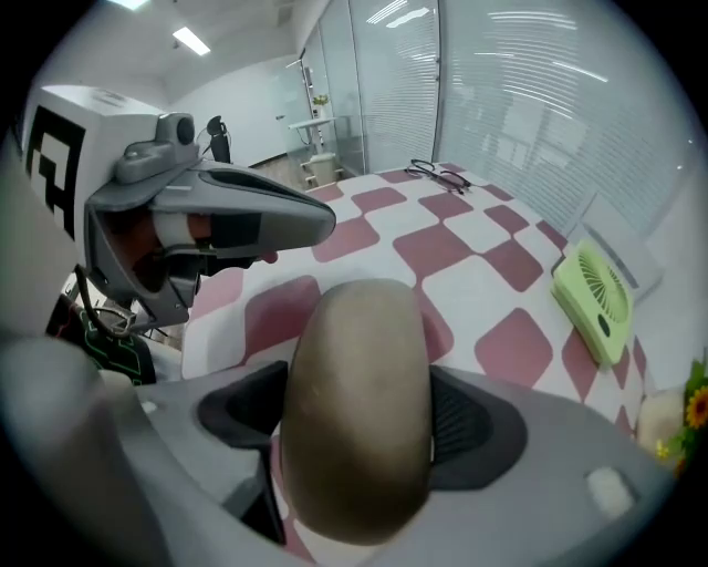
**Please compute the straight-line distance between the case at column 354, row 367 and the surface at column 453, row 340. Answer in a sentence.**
Going straight from the case at column 354, row 367 to the surface at column 453, row 340 covers 0.098 m.

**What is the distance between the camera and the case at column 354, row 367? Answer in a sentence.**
The range from the camera to the case at column 354, row 367 is 0.066 m.

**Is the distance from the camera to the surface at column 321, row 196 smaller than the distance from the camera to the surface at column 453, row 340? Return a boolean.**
false

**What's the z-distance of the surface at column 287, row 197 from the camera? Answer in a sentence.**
The surface at column 287, row 197 appears at a camera distance of 0.095 m.

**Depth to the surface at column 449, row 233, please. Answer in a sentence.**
The distance from the camera to the surface at column 449, row 233 is 0.192 m.

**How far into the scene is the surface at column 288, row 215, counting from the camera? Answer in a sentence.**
The surface at column 288, row 215 is at a depth of 0.090 m.

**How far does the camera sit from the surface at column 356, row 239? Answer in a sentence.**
Looking through the camera, the surface at column 356, row 239 is about 0.200 m away.

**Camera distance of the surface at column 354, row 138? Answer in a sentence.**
The depth of the surface at column 354, row 138 is 1.580 m.

